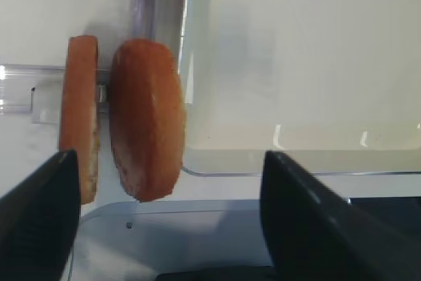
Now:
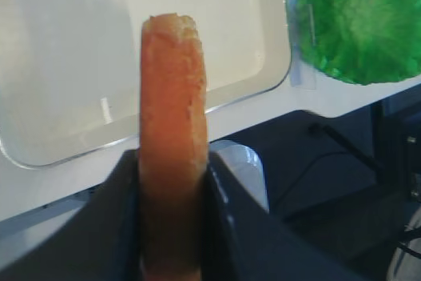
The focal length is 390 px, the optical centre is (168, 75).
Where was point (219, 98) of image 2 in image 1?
[371, 163]
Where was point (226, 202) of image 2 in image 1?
on the gripper
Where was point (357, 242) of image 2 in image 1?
out of view
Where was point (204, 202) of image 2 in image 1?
on the gripper
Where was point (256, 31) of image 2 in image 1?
out of view
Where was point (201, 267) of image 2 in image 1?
on the gripper
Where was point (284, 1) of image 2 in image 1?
out of view
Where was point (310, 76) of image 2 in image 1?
out of view
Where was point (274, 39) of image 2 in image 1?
out of view
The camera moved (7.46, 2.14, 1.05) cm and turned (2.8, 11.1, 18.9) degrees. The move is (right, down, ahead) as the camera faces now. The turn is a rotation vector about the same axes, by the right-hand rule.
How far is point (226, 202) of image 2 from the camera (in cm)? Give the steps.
Same point in image 1: it moves with the camera, so can't triangulate
Depth by eye ≈ 8.6 cm
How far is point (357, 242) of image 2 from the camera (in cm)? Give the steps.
Same point in image 1: out of view, so can't triangulate
Depth by eye ≈ 46.0 cm
